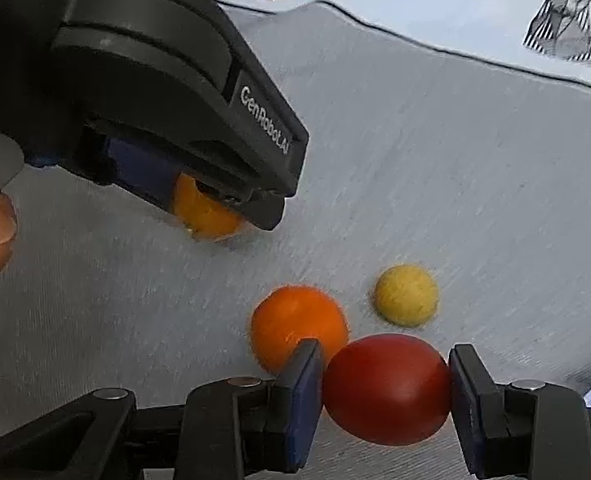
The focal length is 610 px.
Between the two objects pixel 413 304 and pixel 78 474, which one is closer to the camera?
pixel 78 474

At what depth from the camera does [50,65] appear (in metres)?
0.106

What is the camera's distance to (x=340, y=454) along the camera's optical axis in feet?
0.719

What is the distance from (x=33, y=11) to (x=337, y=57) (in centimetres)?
30.1

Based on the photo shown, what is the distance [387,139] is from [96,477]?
0.283 meters

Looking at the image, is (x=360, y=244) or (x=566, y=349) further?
(x=360, y=244)

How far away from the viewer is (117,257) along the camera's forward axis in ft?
0.941

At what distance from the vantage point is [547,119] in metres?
0.333

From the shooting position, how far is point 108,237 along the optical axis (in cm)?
29.5

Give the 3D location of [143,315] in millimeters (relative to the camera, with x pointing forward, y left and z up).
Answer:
(264, 68, -33)

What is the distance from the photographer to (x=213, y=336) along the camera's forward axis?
0.840 ft

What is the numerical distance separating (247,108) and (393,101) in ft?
0.762

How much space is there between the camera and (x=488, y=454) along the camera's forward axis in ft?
0.300

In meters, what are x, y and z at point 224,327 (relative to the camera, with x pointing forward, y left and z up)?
(0.259, 0.031, -0.037)

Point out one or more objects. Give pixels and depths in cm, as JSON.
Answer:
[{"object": "small yellow fruit", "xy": [406, 294], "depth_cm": 24.6}, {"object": "tabletop", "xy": [557, 197], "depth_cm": 29.5}, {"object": "red fruit", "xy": [388, 388], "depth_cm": 12.6}]

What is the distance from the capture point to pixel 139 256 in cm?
28.7

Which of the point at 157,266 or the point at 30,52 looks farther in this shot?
the point at 157,266

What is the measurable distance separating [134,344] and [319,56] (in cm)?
21.8
